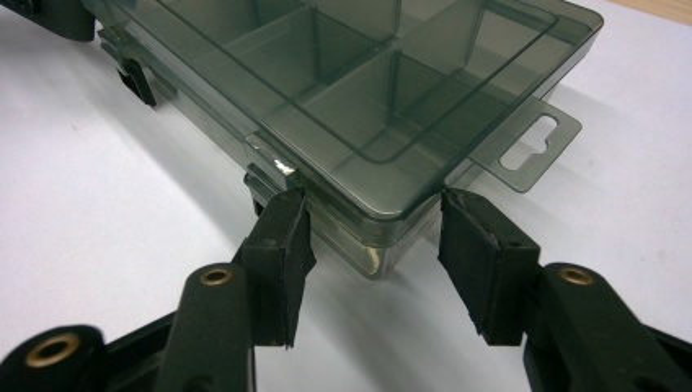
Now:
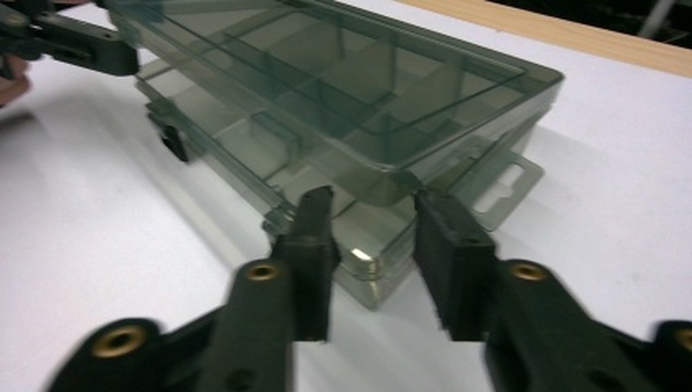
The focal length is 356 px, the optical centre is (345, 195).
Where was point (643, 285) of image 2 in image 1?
[671, 262]
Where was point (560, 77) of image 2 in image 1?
[600, 22]
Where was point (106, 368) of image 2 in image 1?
on the gripper
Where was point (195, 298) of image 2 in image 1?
[161, 255]
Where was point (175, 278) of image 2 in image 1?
[137, 232]
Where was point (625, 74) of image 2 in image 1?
[655, 32]
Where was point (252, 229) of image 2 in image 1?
[231, 181]
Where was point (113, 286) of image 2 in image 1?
[61, 238]
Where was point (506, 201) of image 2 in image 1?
[540, 158]
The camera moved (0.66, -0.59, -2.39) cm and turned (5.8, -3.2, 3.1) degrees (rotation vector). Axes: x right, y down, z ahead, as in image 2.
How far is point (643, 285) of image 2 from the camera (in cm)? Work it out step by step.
In image 1: (671, 262)
Lens distortion: small
With the camera's turn undone = (671, 262) rotated by (-5.8, 3.2, -3.1) degrees = (722, 285)
Disparity in x = 722 - 643 = 79 px
Pixels from centre = 722 - 345 = 377 px
Depth = (focal length * move right - pixels from centre * move ahead) / disparity = (356 * 0.66 - 377 * (-2.39)) / 79 = (234.96 - (-901.03)) / 79 = 1135.99 / 79 = 14.4 cm
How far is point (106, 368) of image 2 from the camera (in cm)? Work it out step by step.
In image 1: it moves with the camera, so can't triangulate
Depth by eye ~ 5.2 cm
